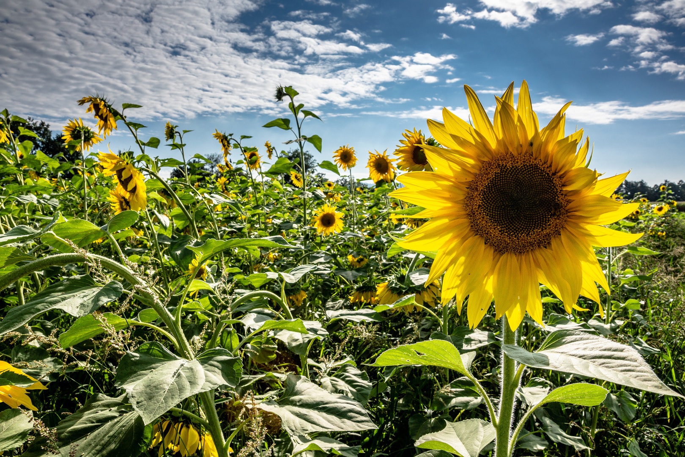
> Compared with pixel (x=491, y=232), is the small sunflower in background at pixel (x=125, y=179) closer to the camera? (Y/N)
N
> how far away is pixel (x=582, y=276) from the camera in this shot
519 mm
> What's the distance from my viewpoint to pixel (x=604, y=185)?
497 mm
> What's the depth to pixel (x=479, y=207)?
569 mm
